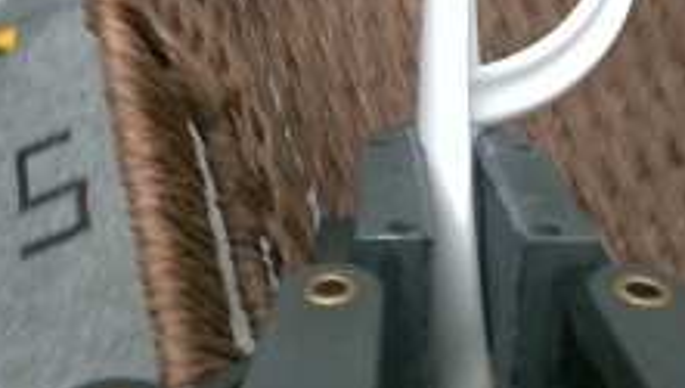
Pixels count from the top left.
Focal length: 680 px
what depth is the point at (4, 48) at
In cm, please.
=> approximately 122.6cm
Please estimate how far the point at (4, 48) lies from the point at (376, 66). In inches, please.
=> approximately 46.1in
